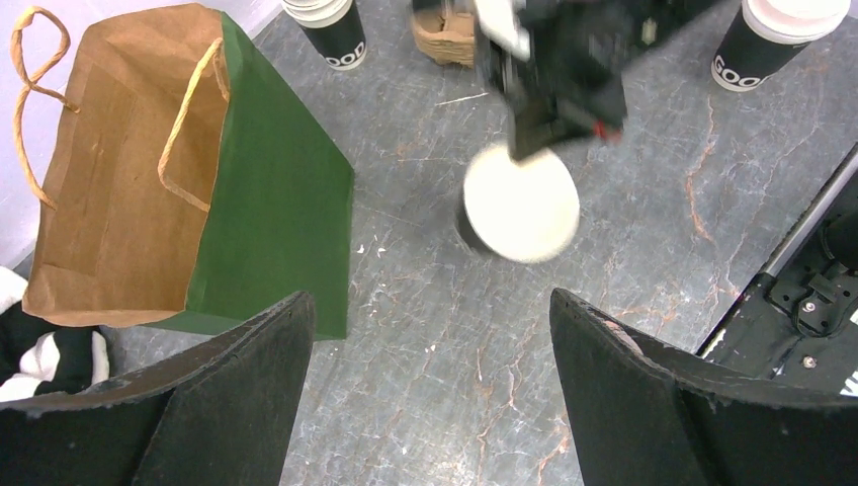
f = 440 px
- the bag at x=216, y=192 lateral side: left
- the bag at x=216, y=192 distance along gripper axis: 0.113 m
